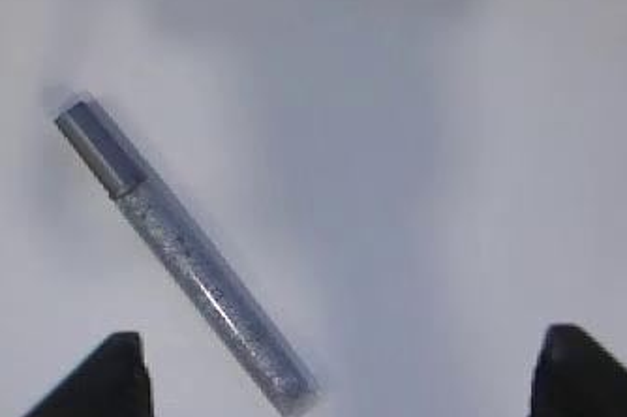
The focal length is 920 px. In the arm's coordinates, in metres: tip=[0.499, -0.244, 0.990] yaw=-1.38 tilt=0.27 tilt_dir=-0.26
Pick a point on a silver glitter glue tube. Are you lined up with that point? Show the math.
Silver glitter glue tube: pixel (184, 260)
Going straight down, the gripper lands at: (257, 134)
Error right in the image ≈ -0.026 m
Error up in the image ≈ -0.039 m
Image right, in the arm's axes = (cos(yaw), sin(yaw)) = (cos(-1.38), sin(-1.38)) = (0.190, -0.982)
Image up, in the arm's axes = (-sin(yaw), cos(yaw)) = (0.982, 0.190)
Move = error right · image right + error up · image up = -0.026 · (0.190, -0.982) + (-0.039) · (0.982, 0.190) = (-0.043, 0.018) m
New position = tip + move = (0.499, -0.244) + (-0.043, 0.018) = (0.456, -0.226) m
Distance to move = √((-0.043)² + 0.018²) = 0.047 m
Lined up (within 0.02 m)? 0.047 ≥ 0.02, so no
